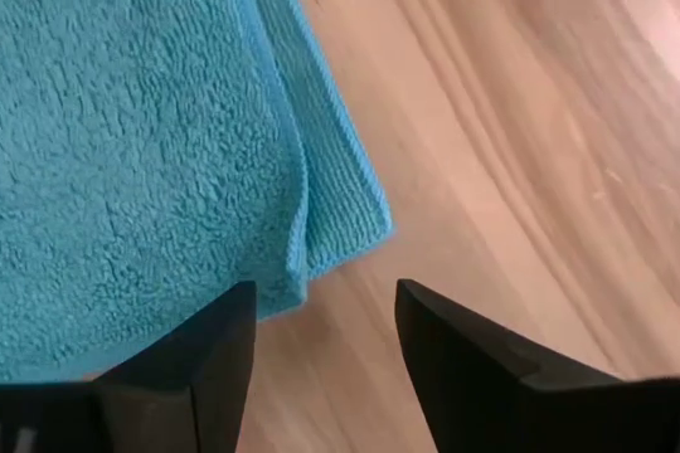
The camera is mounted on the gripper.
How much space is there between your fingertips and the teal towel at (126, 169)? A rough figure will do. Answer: Around 8 cm
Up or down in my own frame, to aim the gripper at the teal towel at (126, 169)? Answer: Up
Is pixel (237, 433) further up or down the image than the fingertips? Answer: Down
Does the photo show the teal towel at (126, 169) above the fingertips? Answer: Yes
